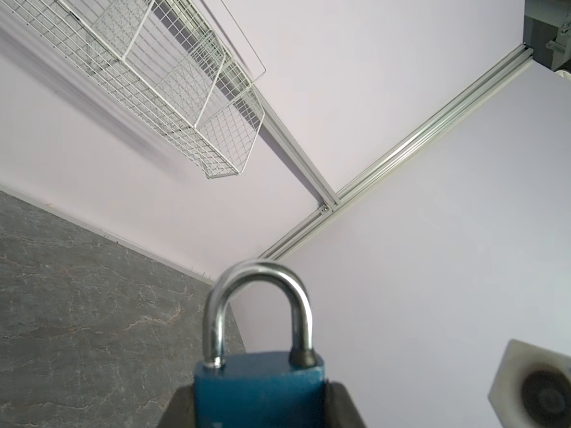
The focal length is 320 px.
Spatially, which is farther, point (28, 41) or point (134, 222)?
point (134, 222)

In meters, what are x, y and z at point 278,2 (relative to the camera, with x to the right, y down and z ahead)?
(-0.013, -0.302, 0.504)

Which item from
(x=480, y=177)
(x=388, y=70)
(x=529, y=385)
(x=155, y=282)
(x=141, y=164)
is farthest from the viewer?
(x=480, y=177)

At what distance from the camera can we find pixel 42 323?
1.290ft

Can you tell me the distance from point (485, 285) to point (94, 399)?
72.8cm

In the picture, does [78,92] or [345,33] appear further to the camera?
[345,33]

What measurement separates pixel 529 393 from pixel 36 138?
24.40 inches

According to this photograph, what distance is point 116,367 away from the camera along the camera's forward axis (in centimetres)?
44.9

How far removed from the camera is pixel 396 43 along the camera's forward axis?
26.24 inches

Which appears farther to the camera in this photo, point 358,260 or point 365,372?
point 358,260

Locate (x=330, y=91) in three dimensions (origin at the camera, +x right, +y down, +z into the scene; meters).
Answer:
(0.086, -0.226, 0.662)

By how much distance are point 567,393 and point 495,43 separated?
89.1cm

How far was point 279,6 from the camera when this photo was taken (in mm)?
508

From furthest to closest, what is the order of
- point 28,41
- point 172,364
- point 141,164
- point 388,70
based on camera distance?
point 388,70, point 141,164, point 172,364, point 28,41

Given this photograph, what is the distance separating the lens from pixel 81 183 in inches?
21.79

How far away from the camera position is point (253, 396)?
3.21 inches

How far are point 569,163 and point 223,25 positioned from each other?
740 mm

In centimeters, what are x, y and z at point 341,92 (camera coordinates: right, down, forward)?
(10.9, -22.9, 67.8)

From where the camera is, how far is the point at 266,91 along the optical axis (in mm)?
589

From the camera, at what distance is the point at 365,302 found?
78.9 cm

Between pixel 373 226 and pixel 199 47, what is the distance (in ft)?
1.897

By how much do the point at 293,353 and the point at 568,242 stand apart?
31.28 inches

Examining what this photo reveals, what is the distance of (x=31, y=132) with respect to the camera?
1.537ft
